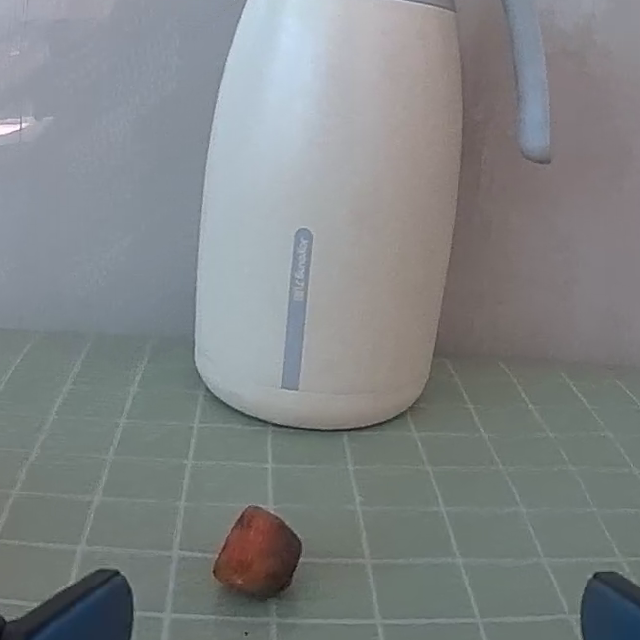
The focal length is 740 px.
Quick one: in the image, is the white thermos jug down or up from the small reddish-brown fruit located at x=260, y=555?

Up

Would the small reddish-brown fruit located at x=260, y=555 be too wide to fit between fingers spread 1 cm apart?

Yes

